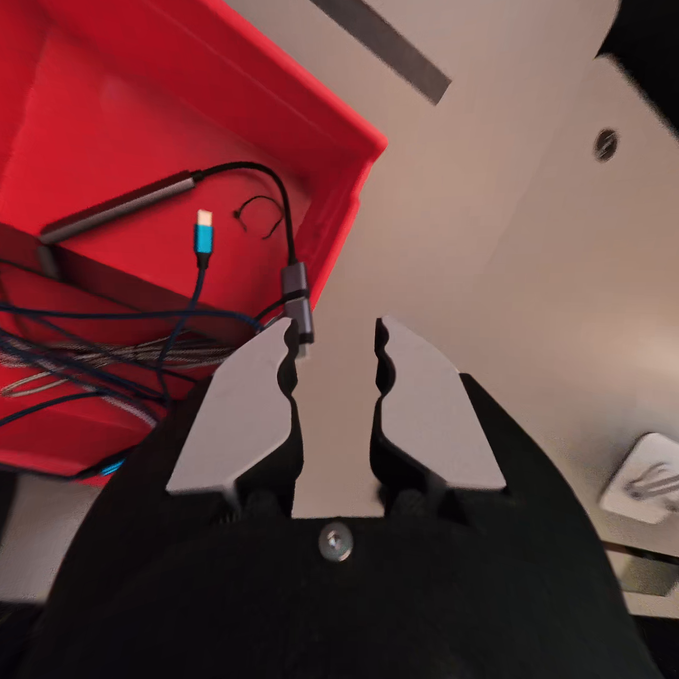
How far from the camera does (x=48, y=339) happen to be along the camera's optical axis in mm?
221

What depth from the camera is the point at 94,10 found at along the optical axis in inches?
6.01

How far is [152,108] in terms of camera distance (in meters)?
0.201

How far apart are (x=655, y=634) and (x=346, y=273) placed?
5.746 ft

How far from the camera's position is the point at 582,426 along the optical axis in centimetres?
47.0

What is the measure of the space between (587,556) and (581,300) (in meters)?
0.457

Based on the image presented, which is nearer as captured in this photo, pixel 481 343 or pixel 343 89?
pixel 343 89

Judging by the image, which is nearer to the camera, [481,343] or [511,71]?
[511,71]

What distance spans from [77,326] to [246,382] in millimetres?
220

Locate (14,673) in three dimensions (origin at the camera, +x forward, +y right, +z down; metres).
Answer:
(0.405, -0.452, 0.465)

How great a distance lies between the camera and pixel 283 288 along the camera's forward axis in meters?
0.166

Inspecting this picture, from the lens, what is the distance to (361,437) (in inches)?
12.98

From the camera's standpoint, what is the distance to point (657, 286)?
0.427 m

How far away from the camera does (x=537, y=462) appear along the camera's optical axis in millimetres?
67

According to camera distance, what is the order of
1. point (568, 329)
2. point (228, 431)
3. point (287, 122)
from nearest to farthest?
point (228, 431) → point (287, 122) → point (568, 329)

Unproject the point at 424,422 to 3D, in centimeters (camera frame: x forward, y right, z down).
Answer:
(7.7, 2.2, 2.2)

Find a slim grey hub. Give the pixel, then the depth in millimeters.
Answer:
[117,206], 199 millimeters

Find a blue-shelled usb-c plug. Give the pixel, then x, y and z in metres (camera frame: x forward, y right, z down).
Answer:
[203,236], at (0.156, -0.073, -0.055)

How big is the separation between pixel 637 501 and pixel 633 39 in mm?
757
